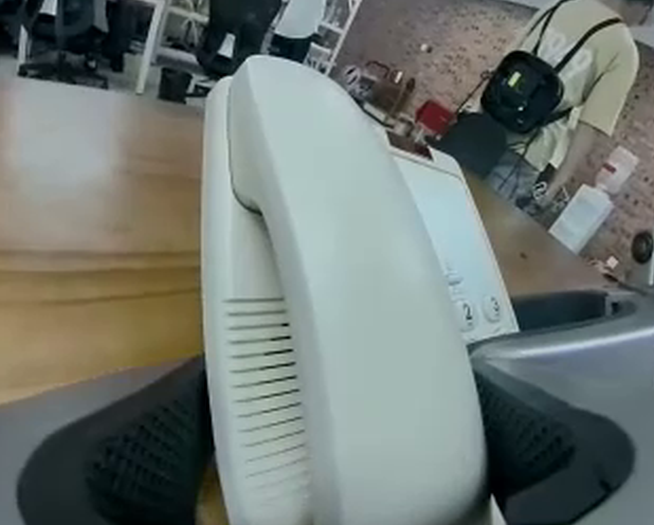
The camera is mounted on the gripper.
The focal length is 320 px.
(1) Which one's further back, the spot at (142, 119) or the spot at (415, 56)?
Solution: The spot at (415, 56)
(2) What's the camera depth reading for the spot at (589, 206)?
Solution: ~2.18 meters
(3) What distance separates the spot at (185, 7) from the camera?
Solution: ~2.21 meters
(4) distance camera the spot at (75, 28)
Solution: ~1.17 meters
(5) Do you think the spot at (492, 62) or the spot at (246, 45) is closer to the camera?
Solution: The spot at (246, 45)
